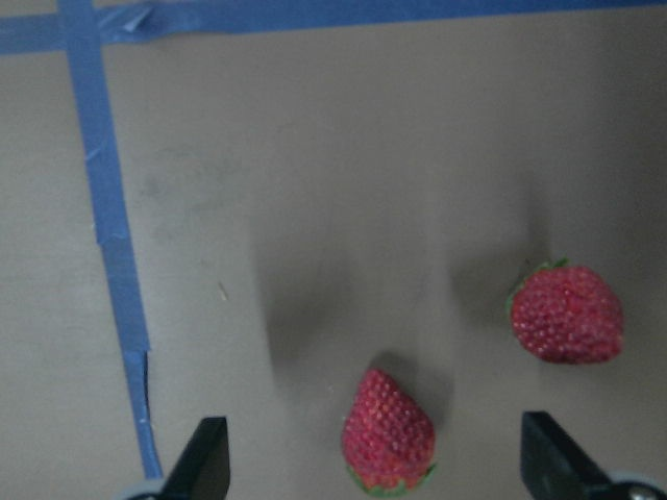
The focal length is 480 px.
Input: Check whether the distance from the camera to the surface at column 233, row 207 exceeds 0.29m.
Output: Nope
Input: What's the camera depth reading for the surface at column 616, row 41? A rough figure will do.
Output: It's 0.14m away.
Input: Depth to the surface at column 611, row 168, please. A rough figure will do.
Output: I'd say 0.15m.
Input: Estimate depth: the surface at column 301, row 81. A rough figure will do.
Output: It's about 0.14m away.
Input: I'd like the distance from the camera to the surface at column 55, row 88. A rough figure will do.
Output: Close to 0.14m.
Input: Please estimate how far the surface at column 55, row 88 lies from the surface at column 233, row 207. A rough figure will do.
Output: 0.06m
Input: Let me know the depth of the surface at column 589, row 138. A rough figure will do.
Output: Estimated at 0.15m.
